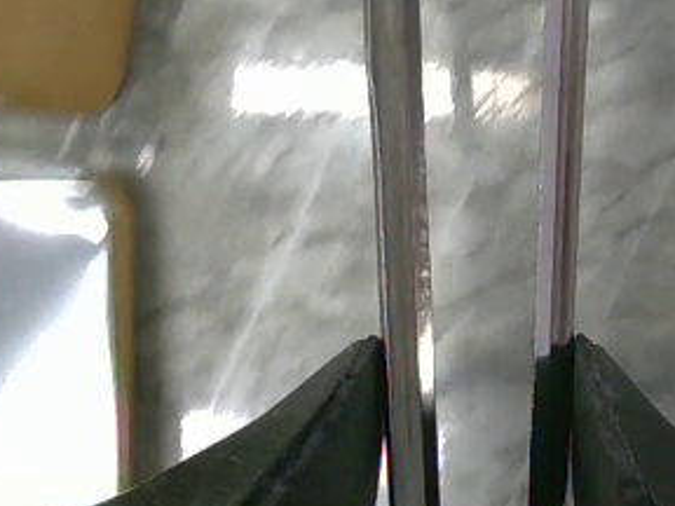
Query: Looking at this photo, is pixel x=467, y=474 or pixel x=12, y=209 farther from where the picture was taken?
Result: pixel x=12, y=209
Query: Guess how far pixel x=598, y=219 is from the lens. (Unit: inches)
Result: 6.8 inches
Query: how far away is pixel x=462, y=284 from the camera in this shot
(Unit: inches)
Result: 7.1 inches
